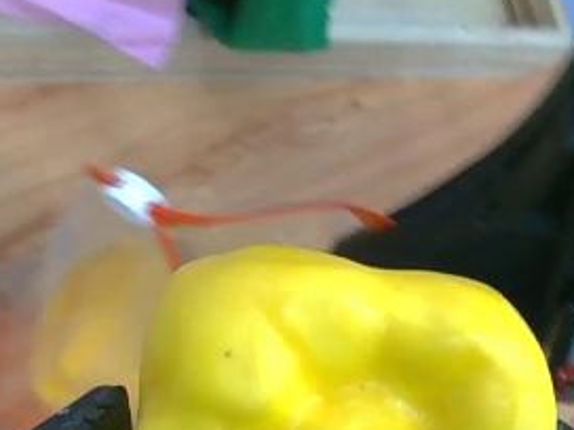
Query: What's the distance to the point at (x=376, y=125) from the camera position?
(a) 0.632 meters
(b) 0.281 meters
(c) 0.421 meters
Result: (a) 0.632 meters
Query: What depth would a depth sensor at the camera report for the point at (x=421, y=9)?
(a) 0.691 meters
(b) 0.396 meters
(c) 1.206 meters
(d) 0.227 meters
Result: (a) 0.691 meters
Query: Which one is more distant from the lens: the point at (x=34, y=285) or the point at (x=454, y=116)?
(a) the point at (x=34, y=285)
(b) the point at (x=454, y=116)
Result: (b) the point at (x=454, y=116)
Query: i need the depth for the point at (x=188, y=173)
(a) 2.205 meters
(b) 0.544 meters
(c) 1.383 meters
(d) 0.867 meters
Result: (b) 0.544 meters
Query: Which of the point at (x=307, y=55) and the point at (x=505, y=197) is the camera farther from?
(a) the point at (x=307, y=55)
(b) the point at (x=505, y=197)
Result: (a) the point at (x=307, y=55)
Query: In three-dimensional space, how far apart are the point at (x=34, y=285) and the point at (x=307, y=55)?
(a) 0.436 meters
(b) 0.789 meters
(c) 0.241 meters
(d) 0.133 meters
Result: (c) 0.241 meters
